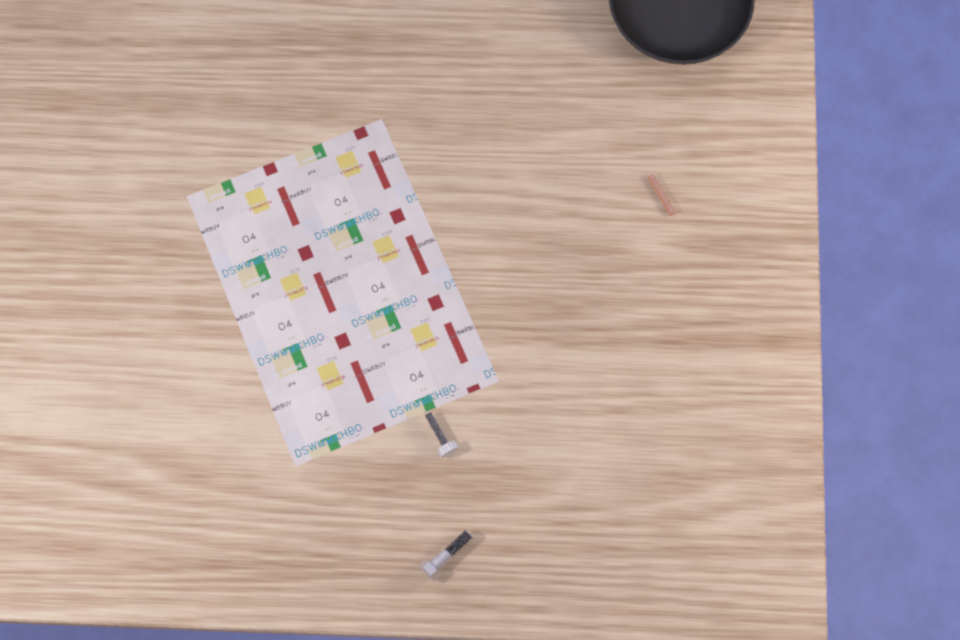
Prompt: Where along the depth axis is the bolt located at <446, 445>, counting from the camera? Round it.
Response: 5ft

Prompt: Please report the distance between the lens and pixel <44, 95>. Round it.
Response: 5ft

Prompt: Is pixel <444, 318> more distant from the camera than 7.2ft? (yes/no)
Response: no

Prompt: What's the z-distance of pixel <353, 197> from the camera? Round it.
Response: 5ft

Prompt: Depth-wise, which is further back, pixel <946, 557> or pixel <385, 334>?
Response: pixel <946, 557>

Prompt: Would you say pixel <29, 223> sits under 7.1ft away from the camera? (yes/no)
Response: yes

